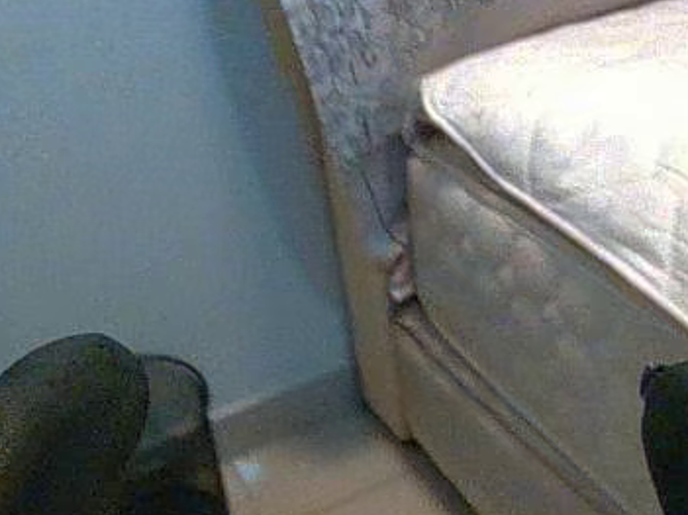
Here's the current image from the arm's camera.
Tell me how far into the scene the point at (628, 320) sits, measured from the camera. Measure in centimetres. 62.2
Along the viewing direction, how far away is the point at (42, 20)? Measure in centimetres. 86.3
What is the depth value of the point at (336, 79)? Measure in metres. 0.852
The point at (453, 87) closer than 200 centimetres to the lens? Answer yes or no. yes
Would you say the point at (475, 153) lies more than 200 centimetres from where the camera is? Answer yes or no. no
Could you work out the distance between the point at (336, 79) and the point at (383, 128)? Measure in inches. 3.0
